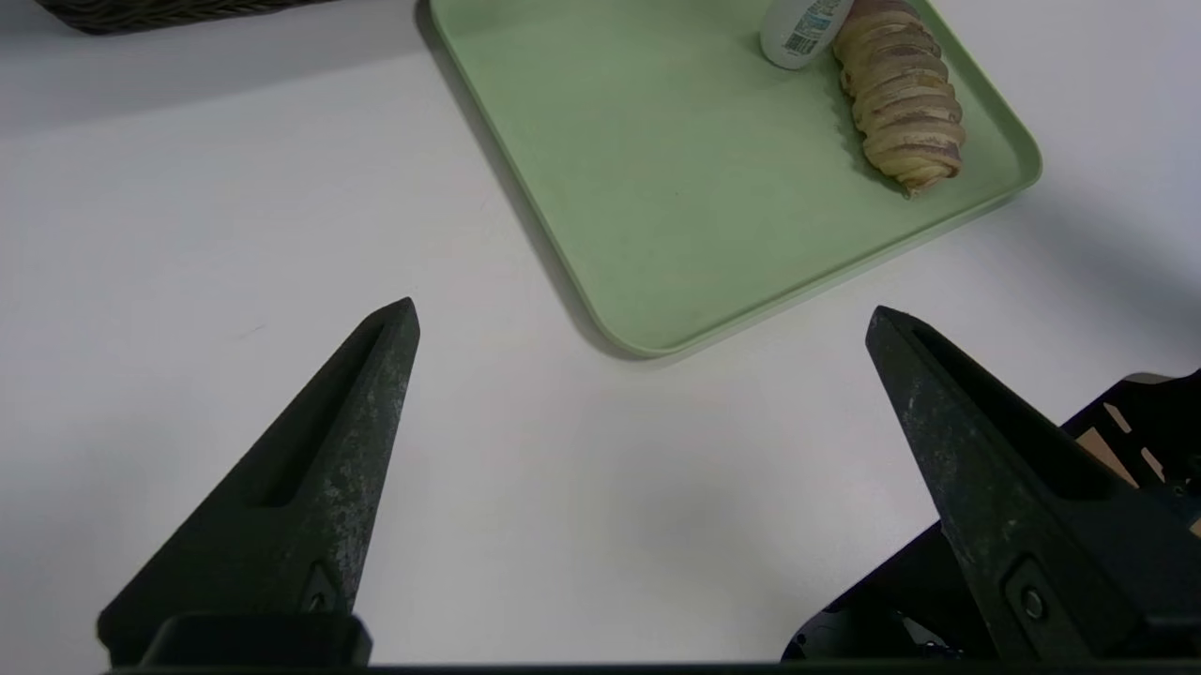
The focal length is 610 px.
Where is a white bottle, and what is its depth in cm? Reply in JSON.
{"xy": [785, 38], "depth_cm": 39.5}
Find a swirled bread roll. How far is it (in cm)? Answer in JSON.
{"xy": [906, 111], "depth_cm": 37.5}
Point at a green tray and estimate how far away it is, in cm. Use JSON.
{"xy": [715, 202], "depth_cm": 35.9}
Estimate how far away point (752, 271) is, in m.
0.348
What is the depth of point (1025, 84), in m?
0.484
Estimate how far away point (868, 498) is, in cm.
31.7
